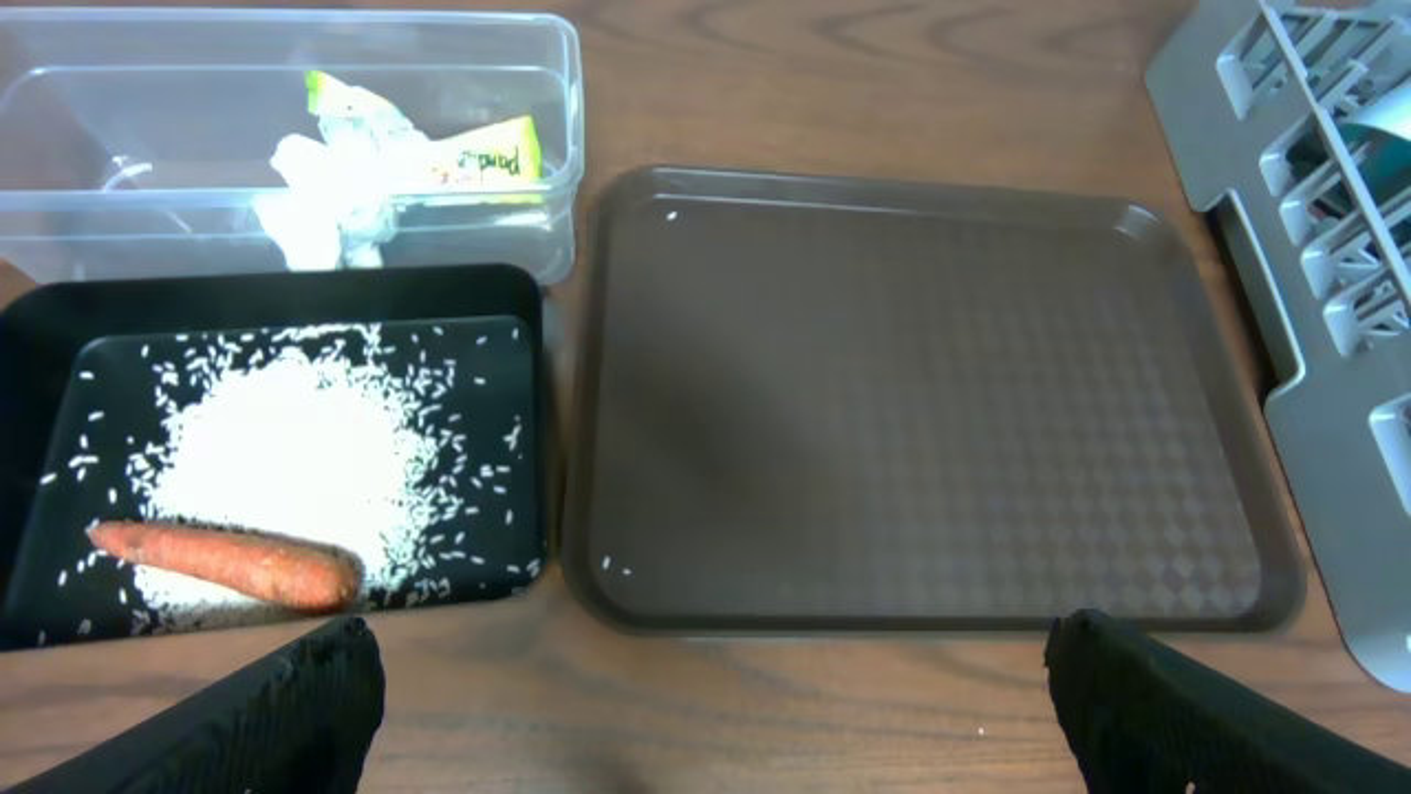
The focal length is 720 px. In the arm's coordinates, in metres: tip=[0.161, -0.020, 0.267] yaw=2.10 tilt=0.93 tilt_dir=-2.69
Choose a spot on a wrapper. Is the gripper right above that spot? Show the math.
Wrapper: at (477, 153)
Spot straight below the gripper: (643, 727)
Offset right in the picture ≈ -0.124 m
Offset up in the picture ≈ 0.332 m
Picture right, in the arm's axes = (cos(yaw), sin(yaw)) = (cos(2.10), sin(2.10)) = (-0.505, 0.863)
Picture up, in the arm's axes = (-sin(yaw), cos(yaw)) = (-0.863, -0.505)
Move = offset right * picture right + offset up * picture up = -0.124 * (-0.505, 0.863) + 0.332 * (-0.863, -0.505) = (-0.224, -0.275) m
Goal = tip + move = (0.161, -0.020) + (-0.224, -0.275) = (-0.063, -0.295) m
Distance to move = sqrt((-0.224)^2 + (-0.275)^2) = 0.355 m
Lined up (within 0.02 m)? 0.355 >= 0.02, so no
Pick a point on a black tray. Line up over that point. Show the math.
Black tray: at (45, 398)
Spot straight below the gripper: (643, 727)
Offset right in the picture ≈ -0.324 m
Offset up in the picture ≈ 0.151 m
Picture right, in the arm's axes = (cos(yaw), sin(yaw)) = (cos(2.10), sin(2.10)) = (-0.505, 0.863)
Picture up, in the arm's axes = (-sin(yaw), cos(yaw)) = (-0.863, -0.505)
Move = offset right * picture right + offset up * picture up = -0.324 * (-0.505, 0.863) + 0.151 * (-0.863, -0.505) = (0.033, -0.356) m
Goal = tip + move = (0.161, -0.020) + (0.033, -0.356) = (0.194, -0.376) m
Distance to move = sqrt(0.033^2 + (-0.356)^2) = 0.358 m
Lined up to begin with (within 0.02 m)? 0.358 >= 0.02, so no
